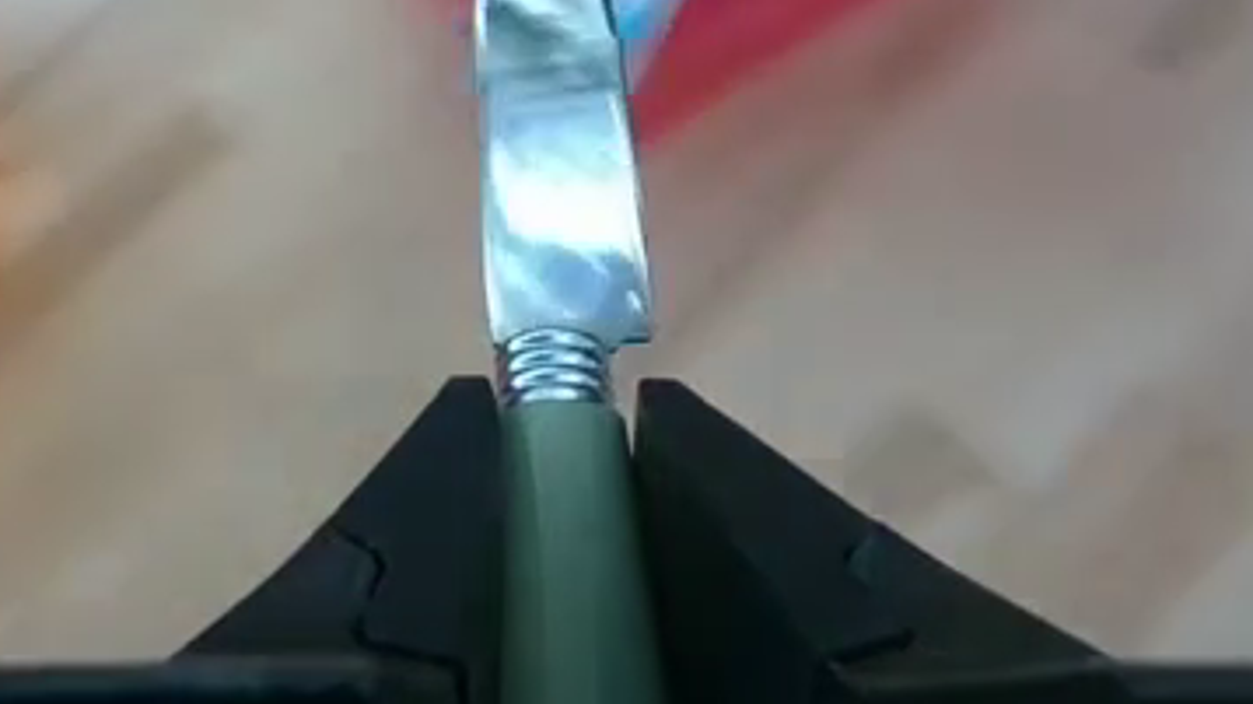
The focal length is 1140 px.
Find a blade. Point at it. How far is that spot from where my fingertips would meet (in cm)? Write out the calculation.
Where the fingertips would meet: pixel (566, 429), depth ≈ 11.0 cm
Blade: pixel (565, 239), depth ≈ 11.7 cm
Ahead = object depth - fingertip depth = 11.7 - 11.0 = 0.7 cm
Right of the fingertips ≈ 0.1 cm
Down from the fingertips ≈ -1.8 cm
Distance = √(ahead² + right² + down²) = √(0.7² + 0.1² + (-1.8)²) = 1.9 cm
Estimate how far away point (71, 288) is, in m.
0.351
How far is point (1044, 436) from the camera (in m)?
0.307
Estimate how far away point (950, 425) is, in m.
0.310
